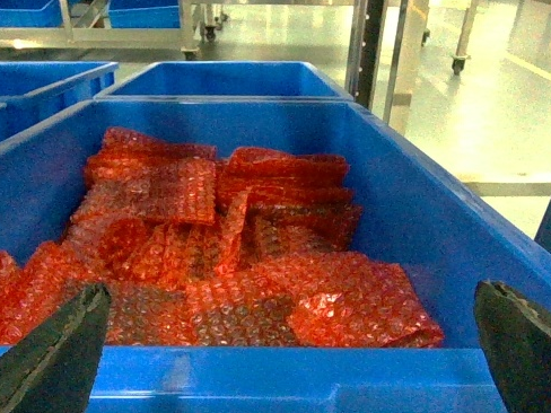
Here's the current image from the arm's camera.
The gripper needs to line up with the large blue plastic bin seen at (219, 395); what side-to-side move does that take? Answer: Left by 18 millimetres.
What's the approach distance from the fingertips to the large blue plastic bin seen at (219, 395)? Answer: Approximately 16 millimetres.
